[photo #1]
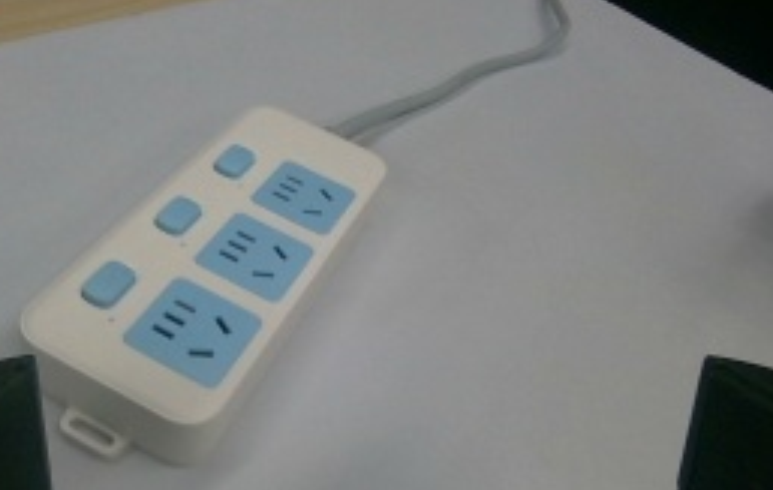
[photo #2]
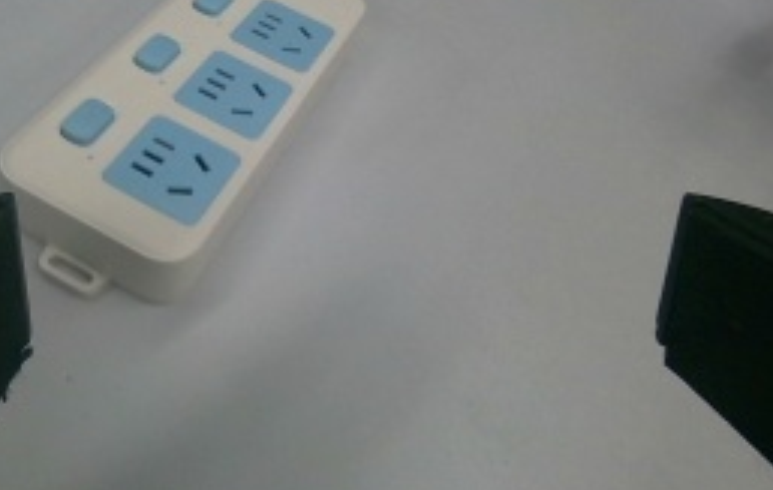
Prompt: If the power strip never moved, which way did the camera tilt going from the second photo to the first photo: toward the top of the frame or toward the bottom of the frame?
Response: Toward the top of the frame

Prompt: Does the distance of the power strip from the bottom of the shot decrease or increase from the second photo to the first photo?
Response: Decrease

